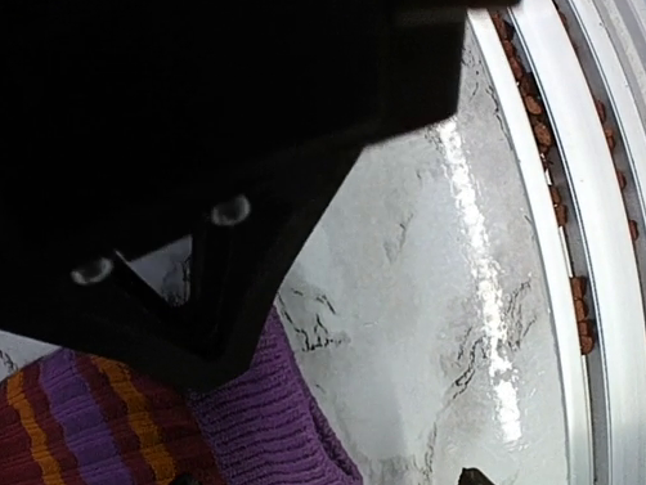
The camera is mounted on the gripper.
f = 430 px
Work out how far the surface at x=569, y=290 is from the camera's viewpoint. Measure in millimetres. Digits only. 126
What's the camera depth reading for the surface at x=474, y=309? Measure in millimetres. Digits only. 127
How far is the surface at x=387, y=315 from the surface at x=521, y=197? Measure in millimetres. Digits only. 57
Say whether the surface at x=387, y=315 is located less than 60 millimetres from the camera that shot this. no
